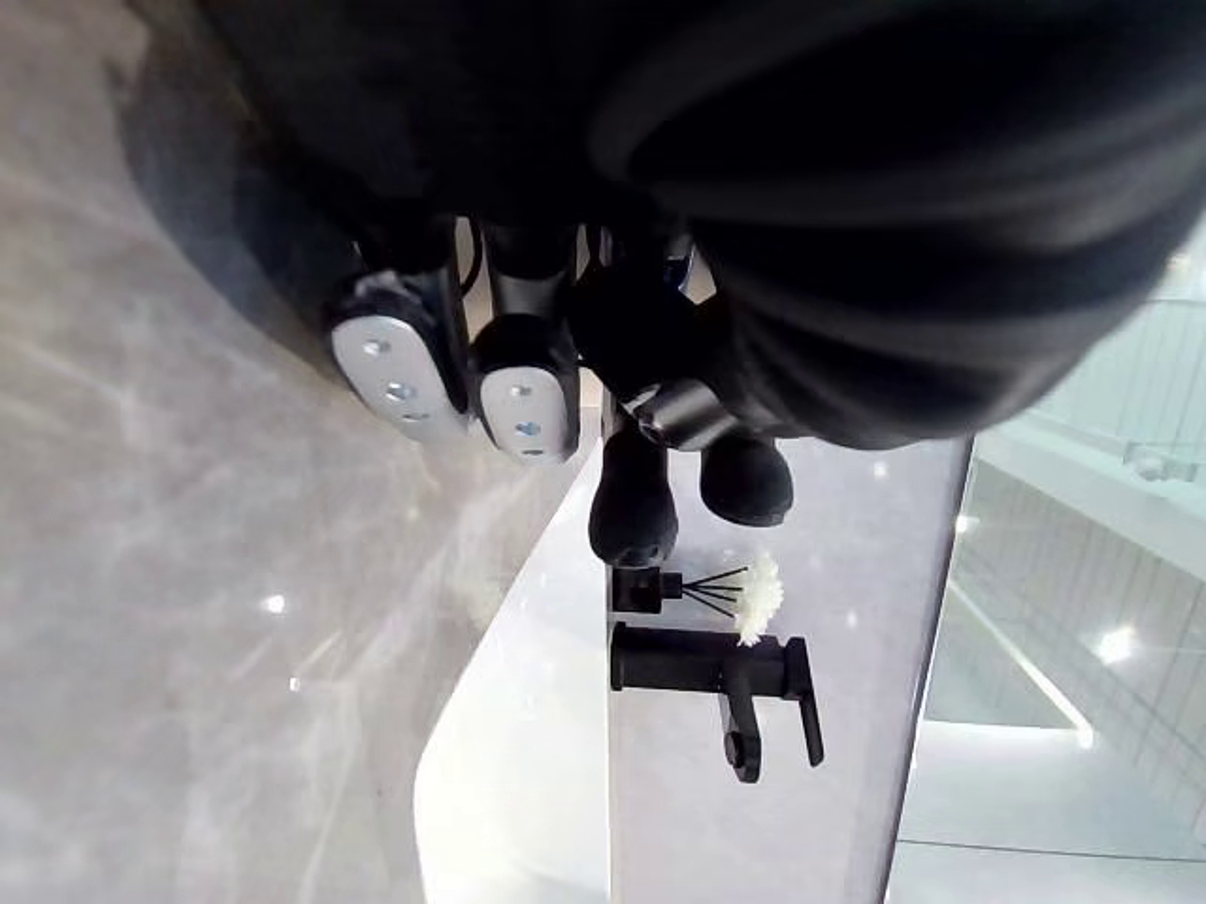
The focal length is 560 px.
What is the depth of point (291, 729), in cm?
8.5
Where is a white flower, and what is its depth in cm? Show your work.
Pixel: (749, 592)
Endpoints: (750, 646), (769, 552)
Size in the image = sqrt((769 - 750)**2 + (646 - 552)**2) = 96 px
Real size ~ 8.4 cm
Depth = focal length * real size / size in the image = 560 * 8.4 / 96 = 49.0 cm
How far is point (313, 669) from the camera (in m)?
0.090
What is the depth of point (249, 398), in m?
0.071
